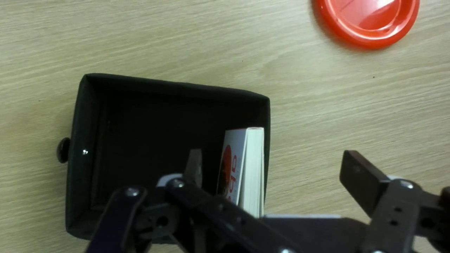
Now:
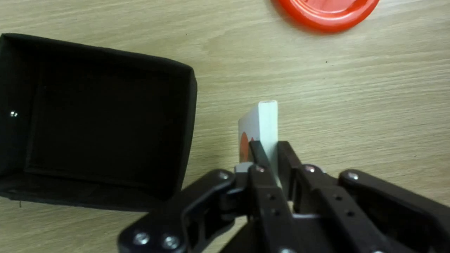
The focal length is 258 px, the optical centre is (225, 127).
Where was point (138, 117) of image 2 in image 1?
[203, 146]
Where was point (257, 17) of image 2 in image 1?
[307, 40]
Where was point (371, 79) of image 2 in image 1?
[415, 89]
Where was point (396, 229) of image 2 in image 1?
on the gripper
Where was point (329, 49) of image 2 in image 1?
[375, 65]
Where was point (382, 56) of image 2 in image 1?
[422, 67]
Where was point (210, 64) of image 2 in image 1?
[268, 88]
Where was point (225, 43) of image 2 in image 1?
[280, 66]
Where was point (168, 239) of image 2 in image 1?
on the gripper
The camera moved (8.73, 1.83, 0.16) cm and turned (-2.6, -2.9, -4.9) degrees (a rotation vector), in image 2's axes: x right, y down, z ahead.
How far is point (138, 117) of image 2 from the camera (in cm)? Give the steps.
Match in image 1: (203, 146)
Lens distortion: small
Corrected for the turn = (203, 146) rotated by (2.6, 2.9, 4.9) degrees = (215, 133)
Parallax in x = 215 - 138 = 77 px
Pixels from centre = 215 - 225 = -10 px
Depth = (focal length * move right - pixels from centre * move ahead) / parallax = (258 * 8.73 - (-10) * 0.16) / 77 = (2252.34 - (-1.6)) / 77 = 2253.94 / 77 = 29.3 cm
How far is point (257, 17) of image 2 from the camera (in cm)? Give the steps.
Match in image 1: (307, 40)
Lens distortion: small
Corrected for the turn = (307, 40) rotated by (2.6, 2.9, 4.9) degrees = (331, 33)
Parallax in x = 331 - 257 = 74 px
Pixels from centre = 331 - 225 = 106 px
Depth = (focal length * move right - pixels from centre * move ahead) / parallax = (258 * 8.73 - 106 * 0.16) / 74 = (2252.34 - 16.96) / 74 = 2235.38 / 74 = 30.2 cm
